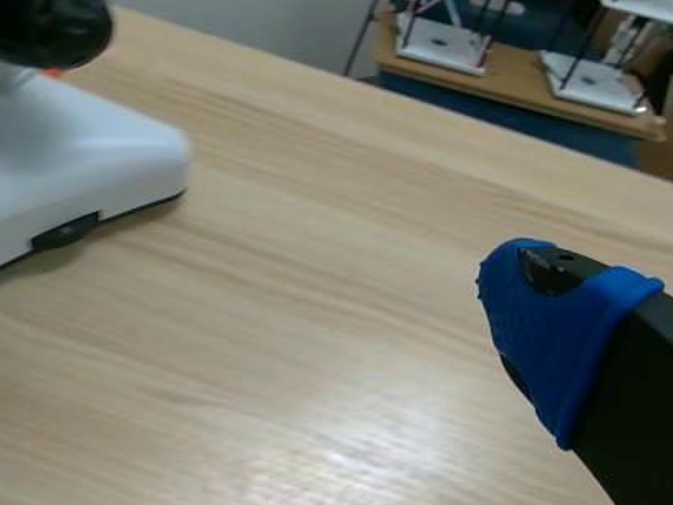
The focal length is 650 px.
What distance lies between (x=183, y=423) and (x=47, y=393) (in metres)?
0.07

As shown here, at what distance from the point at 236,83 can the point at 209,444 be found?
0.30 m

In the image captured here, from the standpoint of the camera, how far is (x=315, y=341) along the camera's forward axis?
1.195ft

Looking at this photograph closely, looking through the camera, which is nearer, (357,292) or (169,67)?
(357,292)

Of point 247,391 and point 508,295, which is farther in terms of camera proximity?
point 247,391

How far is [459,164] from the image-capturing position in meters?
0.50

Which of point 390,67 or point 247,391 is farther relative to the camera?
point 390,67

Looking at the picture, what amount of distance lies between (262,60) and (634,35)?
113.1 cm

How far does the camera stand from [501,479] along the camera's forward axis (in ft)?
1.12

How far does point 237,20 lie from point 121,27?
920mm

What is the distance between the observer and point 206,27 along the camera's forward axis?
134.9 centimetres

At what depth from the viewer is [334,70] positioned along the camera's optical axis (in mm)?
1615

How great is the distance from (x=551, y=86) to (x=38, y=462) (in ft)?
3.61

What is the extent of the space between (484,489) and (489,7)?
113.7 centimetres

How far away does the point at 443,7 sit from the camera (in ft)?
4.04

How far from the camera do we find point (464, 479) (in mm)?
335

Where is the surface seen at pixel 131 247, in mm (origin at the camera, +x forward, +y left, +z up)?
(372, 120, 3)

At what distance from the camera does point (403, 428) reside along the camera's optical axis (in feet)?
1.13

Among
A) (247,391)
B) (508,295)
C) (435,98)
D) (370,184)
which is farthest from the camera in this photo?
(435,98)

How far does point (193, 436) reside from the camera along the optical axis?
1.015 ft

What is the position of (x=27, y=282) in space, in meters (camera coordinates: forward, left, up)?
(0.339, 0.168, -0.016)

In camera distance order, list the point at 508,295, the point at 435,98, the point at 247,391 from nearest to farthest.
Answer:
the point at 508,295 < the point at 247,391 < the point at 435,98

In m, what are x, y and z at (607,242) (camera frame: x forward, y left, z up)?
(0.487, -0.195, 0.007)
